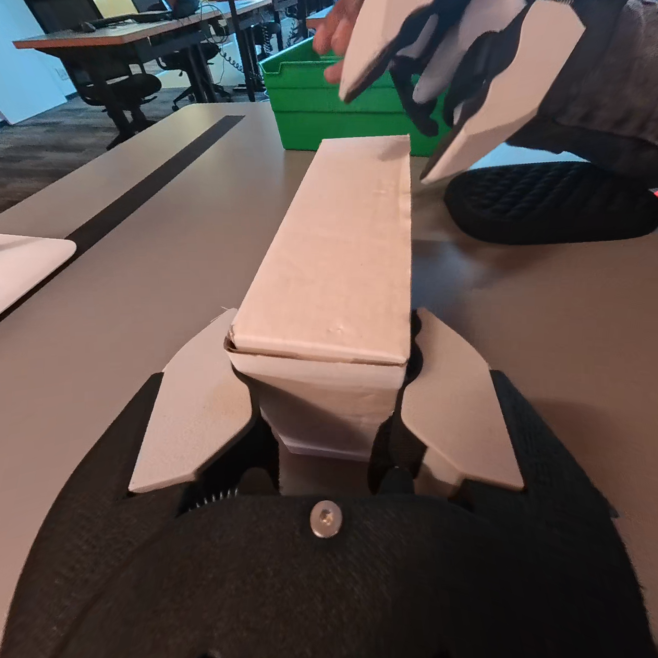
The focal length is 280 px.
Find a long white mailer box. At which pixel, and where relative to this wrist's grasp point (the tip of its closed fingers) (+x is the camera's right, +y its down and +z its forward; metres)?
[338,249], offset (0.004, -0.019, -0.043)

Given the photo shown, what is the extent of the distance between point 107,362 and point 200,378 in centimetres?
17.5

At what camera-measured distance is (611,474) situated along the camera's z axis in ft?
0.46

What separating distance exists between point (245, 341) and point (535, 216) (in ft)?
0.95

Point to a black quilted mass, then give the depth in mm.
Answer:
(551, 203), 259 mm

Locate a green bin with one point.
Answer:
(320,117)

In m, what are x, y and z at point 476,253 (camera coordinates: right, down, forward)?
(0.136, -0.070, 0.254)

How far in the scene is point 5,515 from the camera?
14.8cm

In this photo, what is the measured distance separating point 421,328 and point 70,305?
0.30m

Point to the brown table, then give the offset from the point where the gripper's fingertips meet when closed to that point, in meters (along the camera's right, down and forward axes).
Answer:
(142,284), offset (-0.174, -0.032, 0.115)

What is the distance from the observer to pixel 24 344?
222 mm

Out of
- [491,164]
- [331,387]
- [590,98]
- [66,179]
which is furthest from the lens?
[66,179]

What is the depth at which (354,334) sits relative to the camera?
77mm

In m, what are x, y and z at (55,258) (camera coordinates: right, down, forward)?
(-0.284, -0.073, 0.287)

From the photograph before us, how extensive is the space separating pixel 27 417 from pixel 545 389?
1.096 ft

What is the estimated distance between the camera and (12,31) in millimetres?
3182

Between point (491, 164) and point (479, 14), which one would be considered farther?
point (491, 164)

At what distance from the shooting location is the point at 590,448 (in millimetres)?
149

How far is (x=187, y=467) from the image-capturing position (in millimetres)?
61

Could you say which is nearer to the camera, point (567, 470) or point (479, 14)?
point (567, 470)

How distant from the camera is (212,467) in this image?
62mm
